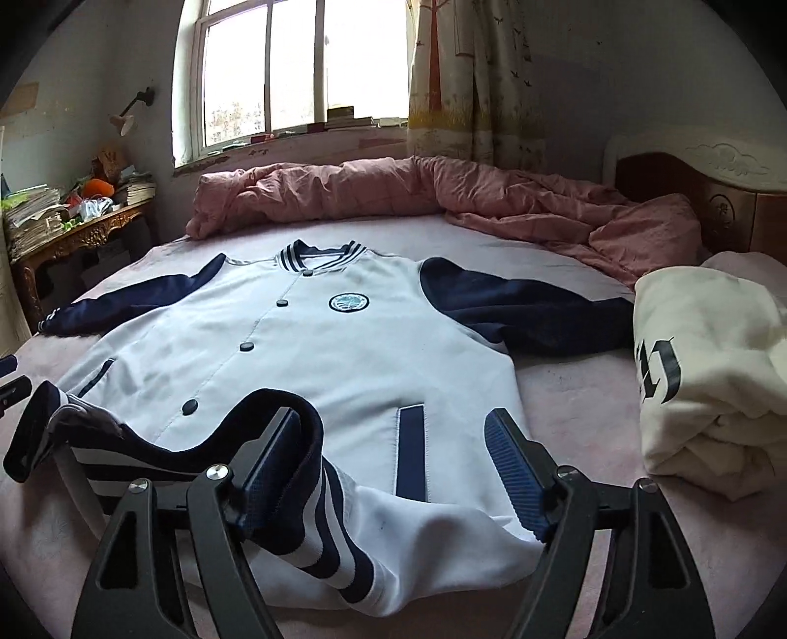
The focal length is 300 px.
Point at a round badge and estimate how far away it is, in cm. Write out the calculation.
Position in the image: (345, 303)
Edges: (329, 302), (369, 302)
Apparent size = 369 - 329 = 40 px
Actual size ≈ 6.0 cm
Distance from the camera = focal length * actual size / apparent size = 300 * 6.0 / 40 = 45.0 cm
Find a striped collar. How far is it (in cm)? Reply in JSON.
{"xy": [290, 256], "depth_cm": 59.7}
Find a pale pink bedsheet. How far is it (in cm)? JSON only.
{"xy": [589, 222], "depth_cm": 61.3}
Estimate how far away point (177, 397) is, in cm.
24.4
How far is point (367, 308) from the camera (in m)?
0.41
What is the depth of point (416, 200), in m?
0.95
